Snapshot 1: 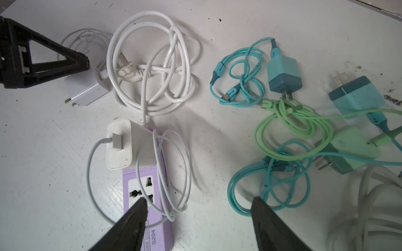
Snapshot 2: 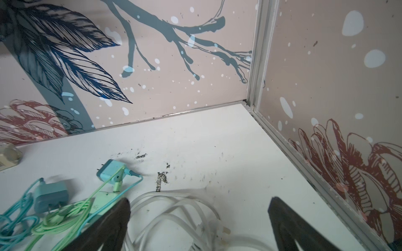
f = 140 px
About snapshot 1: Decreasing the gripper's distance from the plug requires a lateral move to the right.
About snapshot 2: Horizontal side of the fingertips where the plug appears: left
